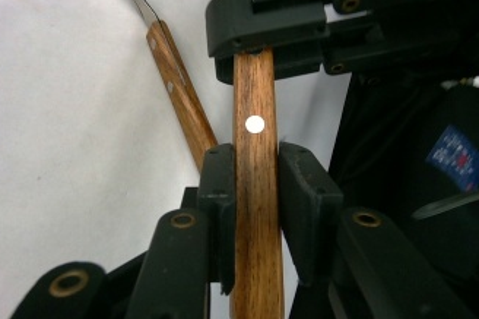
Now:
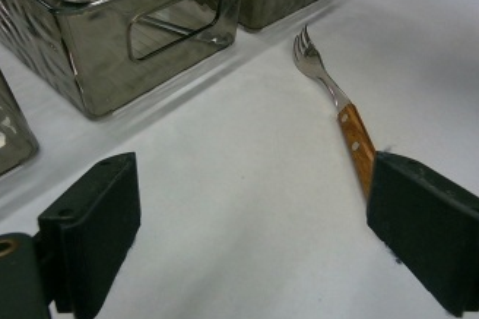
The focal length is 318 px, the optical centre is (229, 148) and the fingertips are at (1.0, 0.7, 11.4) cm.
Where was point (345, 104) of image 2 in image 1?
[151, 22]
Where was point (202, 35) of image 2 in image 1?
out of view
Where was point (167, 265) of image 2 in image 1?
out of view
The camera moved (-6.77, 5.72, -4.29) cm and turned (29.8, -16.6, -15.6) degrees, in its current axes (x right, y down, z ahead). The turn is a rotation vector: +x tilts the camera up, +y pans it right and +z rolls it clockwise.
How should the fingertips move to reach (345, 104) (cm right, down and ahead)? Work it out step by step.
In image 1: (151, 22)
Lens distortion: small
With the camera's turn undone = (151, 22) rotated by (-29.8, 16.6, 15.6) degrees = (259, 191)
Shift in y = 191 - 104 = 87 px
Pixels from centre = 191 - 148 = 43 px
Depth = (focal length · move down - pixels from centre · move ahead) / shift = (318 · 5.72 - 43 · (-4.29)) / 87 = (1818.96 - (-184.47)) / 87 = 2003.43 / 87 = 23.0 cm
Right of the camera = (x - centre x) · depth / focal length = (345 - 229) · 23.0 / 318 = 8.4 cm
Down from the camera = (y - centre y) · depth / focal length = (104 - 148) · 23.0 / 318 = -3.2 cm
From the fingertips = (right, down, depth) - fingertips = (8.4, -3.2, 23.0) - (1.0, 0.7, 11.4) = (7.4, -3.9, 11.6) cm
If I closed now, would that point be between the fingertips? no
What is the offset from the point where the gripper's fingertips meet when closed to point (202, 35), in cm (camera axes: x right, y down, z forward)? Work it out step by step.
In image 1: out of view, so can't triangulate
Depth by eye ≈ 24.0 cm
Right of the camera = (x - centre x) · depth / focal length = (202 - 229) · 24.0 / 318 = -2.0 cm
Down from the camera = (y - centre y) · depth / focal length = (35 - 148) · 24.0 / 318 = -8.5 cm
From the fingertips = (right, down, depth) - fingertips = (-2.0, -8.5, 24.0) - (1.0, 0.7, 11.4) = (-3.0, -9.2, 12.6) cm
If I closed now, would that point be between the fingertips? no
